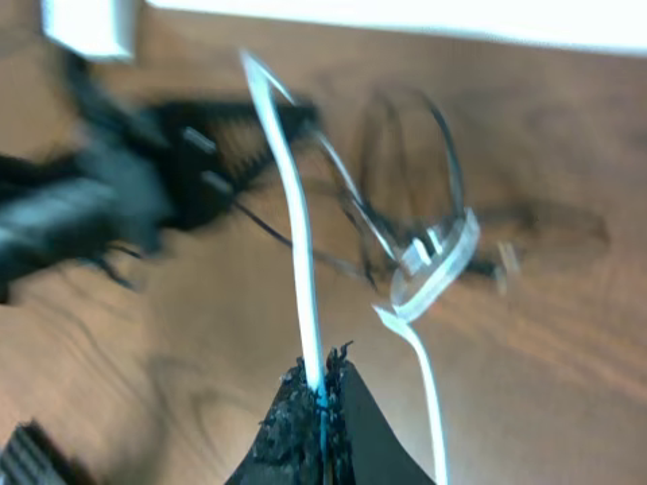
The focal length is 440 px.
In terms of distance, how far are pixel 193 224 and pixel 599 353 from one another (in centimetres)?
37.5

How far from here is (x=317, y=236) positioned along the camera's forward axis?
547 mm

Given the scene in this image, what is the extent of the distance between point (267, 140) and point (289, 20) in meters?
0.574

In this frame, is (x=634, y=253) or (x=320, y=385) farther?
(x=634, y=253)

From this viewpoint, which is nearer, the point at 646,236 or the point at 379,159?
the point at 646,236

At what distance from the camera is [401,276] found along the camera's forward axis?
0.488 m

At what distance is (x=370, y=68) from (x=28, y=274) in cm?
51.6

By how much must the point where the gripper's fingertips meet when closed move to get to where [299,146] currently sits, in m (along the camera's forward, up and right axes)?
(0.134, 0.085, -0.009)

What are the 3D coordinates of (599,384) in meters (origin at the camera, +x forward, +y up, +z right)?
(0.388, -0.124, 0.241)

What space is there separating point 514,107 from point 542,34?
0.314ft

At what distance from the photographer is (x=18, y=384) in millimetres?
661

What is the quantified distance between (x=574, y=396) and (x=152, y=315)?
50.8 centimetres

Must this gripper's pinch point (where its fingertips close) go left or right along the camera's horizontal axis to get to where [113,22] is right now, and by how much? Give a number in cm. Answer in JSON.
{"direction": "left", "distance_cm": 8.7}

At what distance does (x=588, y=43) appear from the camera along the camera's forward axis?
1.627ft

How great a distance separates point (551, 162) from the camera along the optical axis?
18.46 inches

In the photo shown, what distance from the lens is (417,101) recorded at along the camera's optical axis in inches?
21.96

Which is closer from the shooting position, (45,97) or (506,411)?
(506,411)

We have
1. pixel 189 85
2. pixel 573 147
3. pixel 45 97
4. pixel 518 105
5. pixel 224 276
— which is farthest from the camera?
pixel 45 97

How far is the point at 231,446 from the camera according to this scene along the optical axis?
49.7cm

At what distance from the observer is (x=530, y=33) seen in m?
0.519

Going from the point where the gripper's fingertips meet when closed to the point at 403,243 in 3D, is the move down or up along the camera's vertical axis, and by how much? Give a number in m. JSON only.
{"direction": "up", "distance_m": 0.034}

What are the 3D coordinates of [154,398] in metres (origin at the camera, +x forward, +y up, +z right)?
(0.557, -0.201, -0.219)

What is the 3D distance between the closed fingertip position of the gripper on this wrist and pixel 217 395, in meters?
0.473

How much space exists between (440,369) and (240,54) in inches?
22.89

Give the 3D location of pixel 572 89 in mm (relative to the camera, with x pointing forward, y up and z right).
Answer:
(487, 169, 274)

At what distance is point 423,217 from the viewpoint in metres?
0.502

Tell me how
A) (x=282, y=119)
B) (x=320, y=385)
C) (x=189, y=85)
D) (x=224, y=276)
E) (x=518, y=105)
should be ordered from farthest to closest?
(x=189, y=85)
(x=224, y=276)
(x=518, y=105)
(x=282, y=119)
(x=320, y=385)
